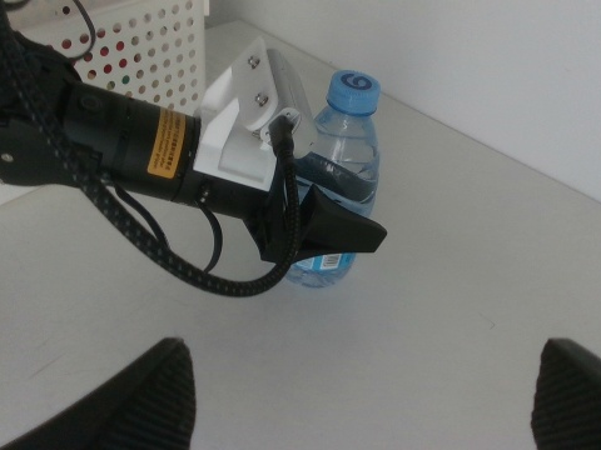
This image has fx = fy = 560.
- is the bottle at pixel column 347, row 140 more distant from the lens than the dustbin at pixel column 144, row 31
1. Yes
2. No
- 2.
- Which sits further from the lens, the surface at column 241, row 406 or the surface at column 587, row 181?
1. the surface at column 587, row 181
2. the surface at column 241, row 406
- 1.
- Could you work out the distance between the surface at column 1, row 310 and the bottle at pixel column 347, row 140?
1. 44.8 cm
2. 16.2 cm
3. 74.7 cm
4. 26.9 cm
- 4.
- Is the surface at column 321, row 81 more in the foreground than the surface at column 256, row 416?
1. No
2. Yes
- 1.
